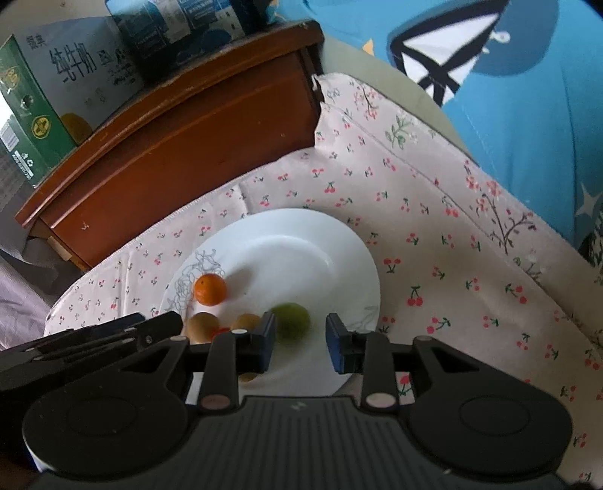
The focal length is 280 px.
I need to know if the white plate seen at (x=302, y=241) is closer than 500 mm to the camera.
Yes.
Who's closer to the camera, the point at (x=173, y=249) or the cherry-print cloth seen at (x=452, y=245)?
The cherry-print cloth seen at (x=452, y=245) is closer.
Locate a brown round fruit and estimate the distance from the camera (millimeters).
(x=204, y=327), 211 mm
